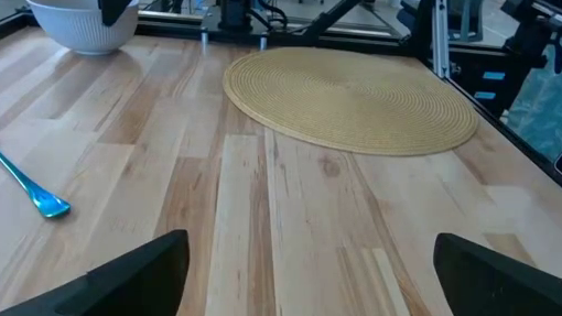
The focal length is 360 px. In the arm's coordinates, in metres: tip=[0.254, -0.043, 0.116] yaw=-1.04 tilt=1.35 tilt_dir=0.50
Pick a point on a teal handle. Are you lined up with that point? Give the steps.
Teal handle: at (8, 163)
Going straight down, the gripper lands: below the image
Gap right in the image ≈ -0.252 m
Gap up in the image ≈ 0.199 m
Image right, in the arm's axes = (cos(yaw), sin(yaw)) = (cos(-1.04), sin(-1.04)) = (0.506, -0.862)
Image up, in the arm's axes = (-sin(yaw), cos(yaw)) = (0.862, 0.506)
Move = gap right * image right + gap up * image up = -0.252 * (0.506, -0.862) + 0.199 * (0.862, 0.506) = (0.044, 0.318) m
Target = tip + move = (0.254, -0.043) + (0.044, 0.318) = (0.298, 0.275) m
Length of the move = sqrt(0.044^2 + 0.318^2) = 0.321 m
Lined up (within 0.02 m)? 0.321 >= 0.02, so no
